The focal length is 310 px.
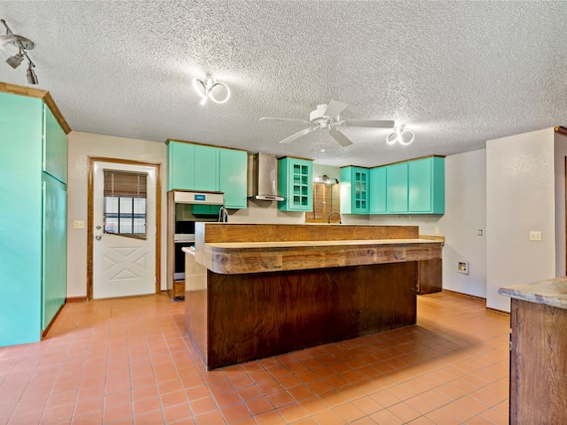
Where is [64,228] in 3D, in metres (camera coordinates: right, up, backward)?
(-2.84, -0.21, -4.09)

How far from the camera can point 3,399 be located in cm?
207

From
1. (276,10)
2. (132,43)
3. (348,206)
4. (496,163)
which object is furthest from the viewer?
(348,206)

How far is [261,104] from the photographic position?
3.08 m

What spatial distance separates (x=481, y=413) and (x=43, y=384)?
2.96 meters

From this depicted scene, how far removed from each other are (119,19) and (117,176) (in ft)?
10.3

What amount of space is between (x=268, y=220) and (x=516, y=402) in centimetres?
458

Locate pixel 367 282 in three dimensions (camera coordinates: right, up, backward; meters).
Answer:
(0.88, -0.73, -3.20)

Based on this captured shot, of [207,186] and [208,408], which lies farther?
[207,186]

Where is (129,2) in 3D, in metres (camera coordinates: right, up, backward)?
(-0.84, 1.14, -1.70)

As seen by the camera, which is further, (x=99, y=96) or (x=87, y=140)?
(x=87, y=140)

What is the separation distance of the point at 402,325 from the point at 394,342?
50 cm

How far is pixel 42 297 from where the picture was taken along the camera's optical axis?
3.02 m

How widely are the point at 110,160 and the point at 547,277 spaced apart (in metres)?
5.86

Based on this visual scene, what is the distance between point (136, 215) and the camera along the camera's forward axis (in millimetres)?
4650

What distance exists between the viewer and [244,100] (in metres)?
2.99

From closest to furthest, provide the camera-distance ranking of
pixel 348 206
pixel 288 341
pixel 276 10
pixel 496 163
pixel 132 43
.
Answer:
pixel 276 10 → pixel 132 43 → pixel 288 341 → pixel 496 163 → pixel 348 206

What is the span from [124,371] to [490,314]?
421cm

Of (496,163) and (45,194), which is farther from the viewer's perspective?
(496,163)

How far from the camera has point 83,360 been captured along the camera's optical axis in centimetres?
261

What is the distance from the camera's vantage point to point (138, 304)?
4.27 m

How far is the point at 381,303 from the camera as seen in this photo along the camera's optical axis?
328 cm

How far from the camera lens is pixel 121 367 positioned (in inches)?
97.8
